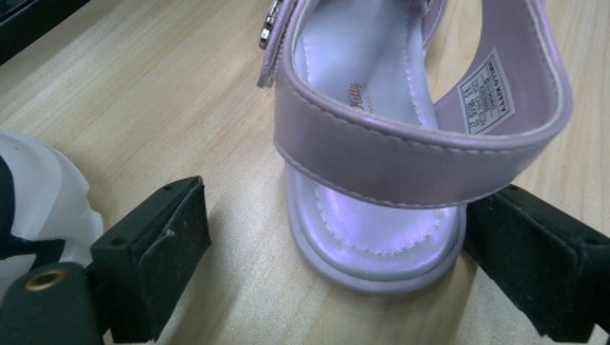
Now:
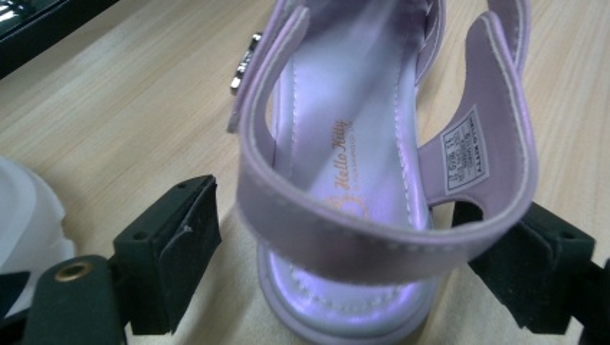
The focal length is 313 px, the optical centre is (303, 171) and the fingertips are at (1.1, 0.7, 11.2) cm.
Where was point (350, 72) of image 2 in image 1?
[358, 38]
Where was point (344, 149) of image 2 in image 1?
[362, 108]
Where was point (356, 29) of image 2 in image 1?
out of view
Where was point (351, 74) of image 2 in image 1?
[360, 40]
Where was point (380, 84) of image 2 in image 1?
[389, 47]
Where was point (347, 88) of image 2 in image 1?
[357, 53]
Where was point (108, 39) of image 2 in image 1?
[107, 22]
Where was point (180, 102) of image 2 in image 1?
[189, 79]
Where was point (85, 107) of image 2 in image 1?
[93, 87]
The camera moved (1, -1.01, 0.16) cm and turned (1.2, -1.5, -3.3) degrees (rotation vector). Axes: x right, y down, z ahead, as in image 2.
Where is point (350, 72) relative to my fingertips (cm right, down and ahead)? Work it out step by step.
In image 1: (358, 38)
Lens distortion: small
With the camera's turn undone = (358, 38) rotated by (-1.2, 1.5, 3.3) degrees = (373, 49)
Parallax in x = 373 - 350 = 23 px
Pixels from centre = 373 - 303 = 70 px
Depth = (focal length · move right - pixels from centre · move ahead) / parallax = (313 · 1 - 70 · 0.16) / 23 = (313 - 11.2) / 23 = 301.8 / 23 = 13.1 cm
Right of the camera = (x - centre x) · depth / focal length = (350 - 303) · 13.1 / 313 = 2.0 cm
Down from the camera = (y - centre y) · depth / focal length = (72 - 171) · 13.1 / 313 = -4.1 cm
From the fingertips = (right, down, depth) - fingertips = (2.0, -4.1, 13.1) - (1.1, 0.7, 11.2) = (0.9, -4.8, 1.9) cm
Is that point where the fingertips would close? no
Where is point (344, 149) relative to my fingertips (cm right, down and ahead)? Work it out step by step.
In image 1: (362, 108)
Lens distortion: small
With the camera's turn undone = (362, 108) rotated by (-1.2, 1.5, 3.3) degrees = (374, 118)
Parallax in y = 118 - 149 = -31 px
Pixels from centre = 118 - 171 = -53 px
Depth = (focal length · move down - pixels from centre · move ahead) / parallax = (313 · (-1.01) - (-53) · 0.16) / (-31) = (-316.13 - (-8.48)) / (-31) = -307.65 / (-31) = 9.9 cm
Right of the camera = (x - centre x) · depth / focal length = (344 - 303) · 9.9 / 313 = 1.3 cm
Down from the camera = (y - centre y) · depth / focal length = (149 - 171) · 9.9 / 313 = -0.7 cm
From the fingertips = (right, down, depth) - fingertips = (1.3, -0.7, 9.9) - (1.1, 0.7, 11.2) = (0.2, -1.4, -1.3) cm
Is that point where the fingertips would close? maybe
